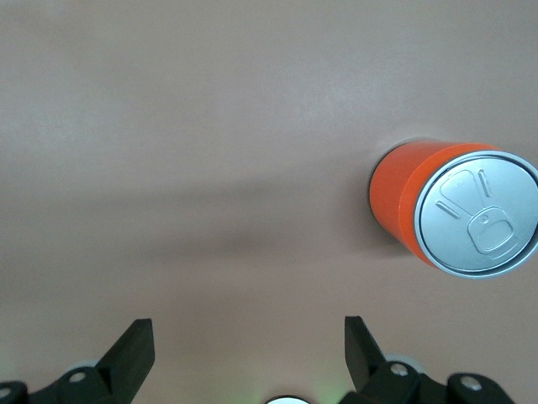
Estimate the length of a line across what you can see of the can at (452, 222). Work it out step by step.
True size ≈ 16.9 cm
Edges: (450, 272), (457, 143)
Size in the image = √((457 − 450)² + (272 − 143)²) = 129 px
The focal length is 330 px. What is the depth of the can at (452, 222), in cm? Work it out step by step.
Distance = focal length × true size / size in the image = 330 × 16.9 / 129 = 43.2 cm
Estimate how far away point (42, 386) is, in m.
0.742
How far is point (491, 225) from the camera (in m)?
0.407
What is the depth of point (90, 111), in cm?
61.1
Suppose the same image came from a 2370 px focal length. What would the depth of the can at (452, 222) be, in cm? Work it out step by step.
Distance = focal length × true size / size in the image = 2370 × 16.9 / 129 = 310.5 cm
